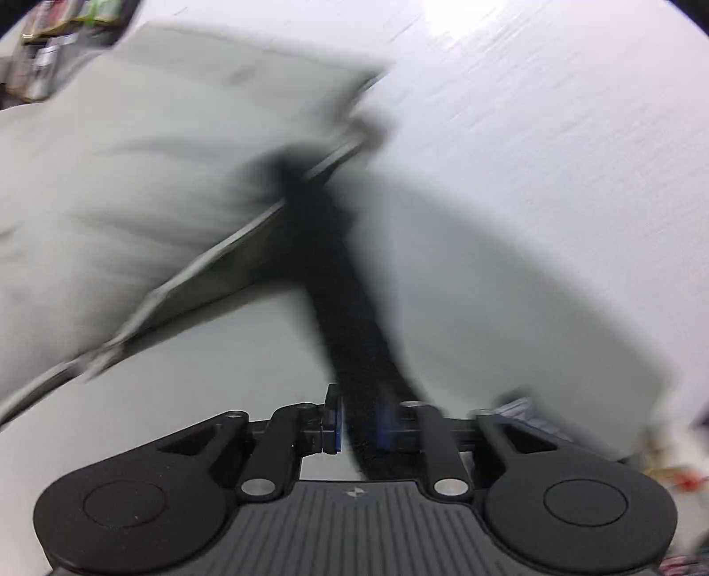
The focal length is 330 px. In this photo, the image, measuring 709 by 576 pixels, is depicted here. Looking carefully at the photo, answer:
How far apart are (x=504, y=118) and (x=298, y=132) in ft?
1.31

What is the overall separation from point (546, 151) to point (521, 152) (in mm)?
52

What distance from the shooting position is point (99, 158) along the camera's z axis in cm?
27.0

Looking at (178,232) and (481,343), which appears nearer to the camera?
(178,232)

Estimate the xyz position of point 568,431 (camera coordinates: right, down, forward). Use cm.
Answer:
(37.9, 21.8, 48.7)

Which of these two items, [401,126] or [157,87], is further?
[401,126]

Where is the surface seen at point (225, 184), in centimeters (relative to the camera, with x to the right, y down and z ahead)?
(-15.5, -14.7, 33.9)

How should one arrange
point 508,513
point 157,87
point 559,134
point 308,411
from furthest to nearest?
point 559,134 → point 157,87 → point 308,411 → point 508,513

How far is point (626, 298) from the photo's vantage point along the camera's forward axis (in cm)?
53.4

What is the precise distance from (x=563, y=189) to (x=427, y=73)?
0.35m

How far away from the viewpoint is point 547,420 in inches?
19.37

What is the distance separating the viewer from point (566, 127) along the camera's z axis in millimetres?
471

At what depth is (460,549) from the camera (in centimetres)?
4.3

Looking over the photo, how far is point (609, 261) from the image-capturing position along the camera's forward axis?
528 mm

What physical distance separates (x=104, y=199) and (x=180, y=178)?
0.306 feet

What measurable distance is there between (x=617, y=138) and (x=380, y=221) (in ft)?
1.72

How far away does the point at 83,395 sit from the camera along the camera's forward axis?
0.22 m

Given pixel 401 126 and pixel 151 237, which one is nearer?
pixel 151 237

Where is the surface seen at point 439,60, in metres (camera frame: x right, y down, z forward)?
(0.158, -0.498, 0.501)

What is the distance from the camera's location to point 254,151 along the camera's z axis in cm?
35.4

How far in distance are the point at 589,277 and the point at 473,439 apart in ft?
2.12

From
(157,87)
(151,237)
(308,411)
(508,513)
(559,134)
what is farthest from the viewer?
(559,134)

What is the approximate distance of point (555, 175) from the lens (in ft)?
1.69
